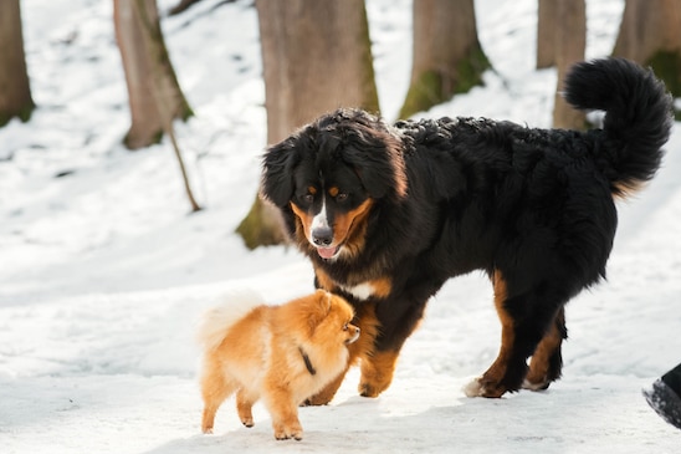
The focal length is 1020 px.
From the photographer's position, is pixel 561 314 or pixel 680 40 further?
pixel 680 40

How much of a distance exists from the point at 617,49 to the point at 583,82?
6.25 metres

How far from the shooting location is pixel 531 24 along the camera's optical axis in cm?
1886

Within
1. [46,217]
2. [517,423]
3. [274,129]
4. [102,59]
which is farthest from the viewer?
[102,59]

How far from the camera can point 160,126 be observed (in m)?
16.5

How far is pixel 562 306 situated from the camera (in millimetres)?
5475

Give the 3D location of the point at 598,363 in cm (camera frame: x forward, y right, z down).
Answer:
(637, 162, 86)

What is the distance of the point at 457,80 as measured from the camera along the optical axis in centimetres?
1400

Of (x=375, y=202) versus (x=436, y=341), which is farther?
(x=436, y=341)

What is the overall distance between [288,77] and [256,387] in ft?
18.9

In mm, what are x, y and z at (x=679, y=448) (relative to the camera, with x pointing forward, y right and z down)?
(4100, 1373, 897)

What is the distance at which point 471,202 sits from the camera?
5.47 metres

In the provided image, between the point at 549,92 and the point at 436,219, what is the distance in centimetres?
936

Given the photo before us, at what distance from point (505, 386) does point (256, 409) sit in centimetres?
133

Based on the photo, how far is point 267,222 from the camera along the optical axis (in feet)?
33.3

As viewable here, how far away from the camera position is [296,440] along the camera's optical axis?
437 centimetres

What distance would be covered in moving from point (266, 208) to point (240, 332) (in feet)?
18.1

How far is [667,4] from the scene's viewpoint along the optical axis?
10924 millimetres

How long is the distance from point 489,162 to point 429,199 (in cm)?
40

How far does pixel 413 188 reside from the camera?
534 centimetres

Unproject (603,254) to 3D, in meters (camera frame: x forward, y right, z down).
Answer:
(5.46, 1.42, 0.15)

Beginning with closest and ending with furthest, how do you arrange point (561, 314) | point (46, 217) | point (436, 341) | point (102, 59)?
point (561, 314) < point (436, 341) < point (46, 217) < point (102, 59)
